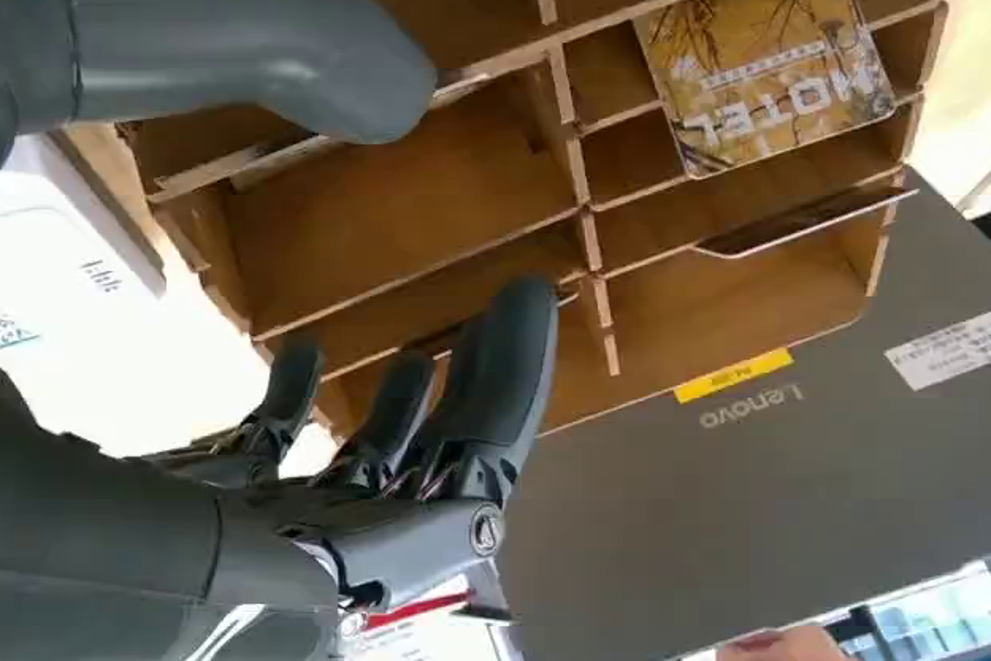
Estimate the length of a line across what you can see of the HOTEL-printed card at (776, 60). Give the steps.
Physical size ≈ 5.4 cm
Opposite edges: (663, 100), (866, 30)
Apparent size = √((866 − 663)² + (100 − 30)²) = 215 px
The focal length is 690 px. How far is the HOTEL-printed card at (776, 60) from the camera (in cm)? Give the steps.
Distance = focal length × physical size / apparent size = 690 × 5.4 / 215 = 17.3 cm
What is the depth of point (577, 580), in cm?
40.1
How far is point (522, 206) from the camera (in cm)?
20.1
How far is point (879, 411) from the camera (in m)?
0.395
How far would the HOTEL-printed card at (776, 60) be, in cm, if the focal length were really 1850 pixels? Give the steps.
Distance = focal length × physical size / apparent size = 1850 × 5.4 / 215 = 46.5 cm
